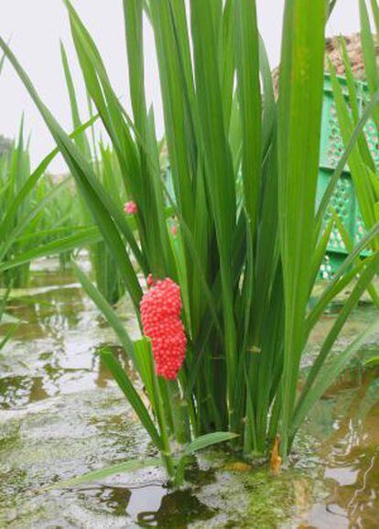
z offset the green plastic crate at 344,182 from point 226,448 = 65 centimeters
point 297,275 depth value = 72 centimeters
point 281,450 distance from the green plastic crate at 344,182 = 76 centimeters
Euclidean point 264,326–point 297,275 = 7 centimeters
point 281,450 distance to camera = 77 centimeters
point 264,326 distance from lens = 78 centimeters
